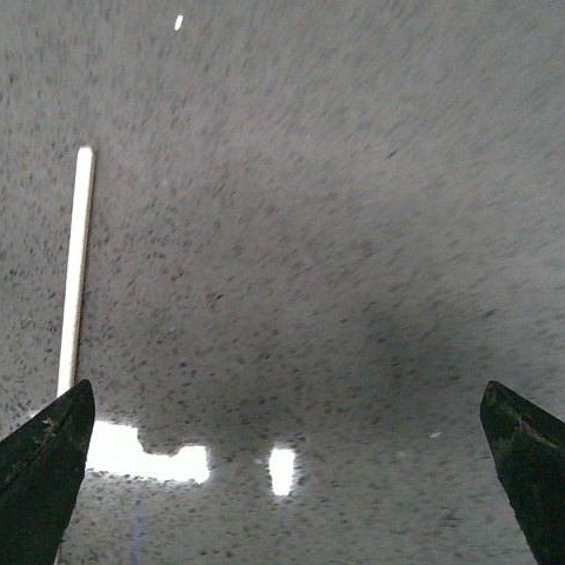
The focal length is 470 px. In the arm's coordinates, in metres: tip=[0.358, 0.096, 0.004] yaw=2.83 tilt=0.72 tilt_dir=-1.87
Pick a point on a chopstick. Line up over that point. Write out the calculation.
Chopstick: at (74, 271)
Spot straight below the gripper: (257, 386)
Error right in the image ~ -0.085 m
Error up in the image ~ 0.051 m
Image right, in the arm's axes = (cos(yaw), sin(yaw)) = (cos(2.83), sin(2.83)) = (-0.952, 0.307)
Image up, in the arm's axes = (-sin(yaw), cos(yaw)) = (-0.307, -0.952)
Move = error right * image right + error up * image up = -0.085 * (-0.952, 0.307) + 0.051 * (-0.307, -0.952) = (0.065, -0.075) m
Target = tip + move = (0.358, 0.096) + (0.065, -0.075) = (0.423, 0.021) m
Distance to move = sqrt(0.065**2 + (-0.075)**2) = 0.099 m
Lined up before the move (within 0.02 m)? 0.099 >= 0.02, so no
